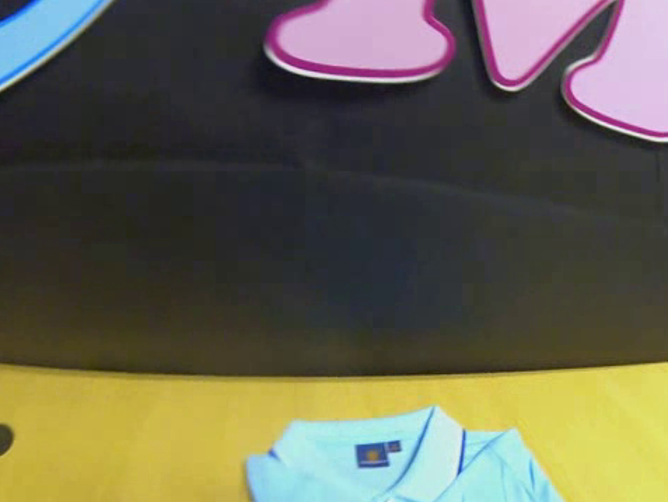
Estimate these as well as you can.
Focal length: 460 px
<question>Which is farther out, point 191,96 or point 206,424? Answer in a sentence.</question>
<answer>I think point 206,424.</answer>
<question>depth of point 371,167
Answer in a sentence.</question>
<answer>It's about 0.329 m away.</answer>
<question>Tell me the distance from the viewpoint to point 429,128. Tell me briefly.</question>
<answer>Looks like 0.311 m.</answer>
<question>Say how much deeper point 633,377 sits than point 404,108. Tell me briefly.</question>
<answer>0.131 m, approximately.</answer>
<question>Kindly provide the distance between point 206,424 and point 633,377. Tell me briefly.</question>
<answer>Close to 0.497 m.</answer>
